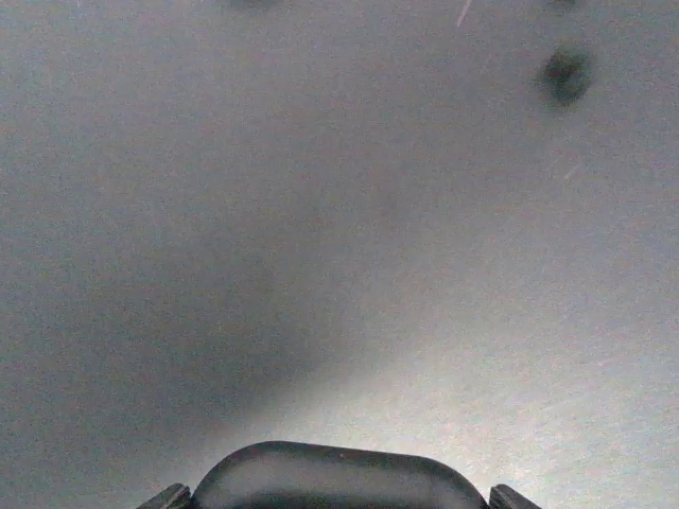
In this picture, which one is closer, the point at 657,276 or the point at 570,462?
the point at 570,462

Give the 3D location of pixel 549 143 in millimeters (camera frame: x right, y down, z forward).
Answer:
(105, -56, 230)

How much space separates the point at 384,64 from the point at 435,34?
0.033 m

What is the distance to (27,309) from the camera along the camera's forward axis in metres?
0.200

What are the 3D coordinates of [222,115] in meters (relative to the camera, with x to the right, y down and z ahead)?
(-0.057, -0.068, 0.224)

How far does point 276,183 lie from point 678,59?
8.88 inches

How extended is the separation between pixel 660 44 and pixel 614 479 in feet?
0.736

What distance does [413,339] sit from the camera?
206mm

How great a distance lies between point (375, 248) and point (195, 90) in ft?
0.384

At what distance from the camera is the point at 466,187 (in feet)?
0.731

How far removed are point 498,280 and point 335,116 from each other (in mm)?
111

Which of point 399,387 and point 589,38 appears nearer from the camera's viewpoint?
point 399,387

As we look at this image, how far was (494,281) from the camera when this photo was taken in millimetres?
214

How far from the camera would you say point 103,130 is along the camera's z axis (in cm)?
21.9

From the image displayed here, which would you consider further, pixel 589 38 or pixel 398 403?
pixel 589 38

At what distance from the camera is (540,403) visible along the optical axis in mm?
203

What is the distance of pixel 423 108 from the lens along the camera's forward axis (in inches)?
9.08

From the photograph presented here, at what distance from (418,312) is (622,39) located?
0.188 metres

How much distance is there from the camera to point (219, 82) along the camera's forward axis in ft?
0.747

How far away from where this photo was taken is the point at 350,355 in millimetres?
203

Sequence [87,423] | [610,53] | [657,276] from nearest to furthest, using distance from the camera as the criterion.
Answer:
[87,423] → [657,276] → [610,53]

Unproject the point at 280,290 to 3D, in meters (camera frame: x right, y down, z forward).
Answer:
(-0.026, 0.016, 0.208)

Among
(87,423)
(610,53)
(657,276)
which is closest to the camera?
(87,423)
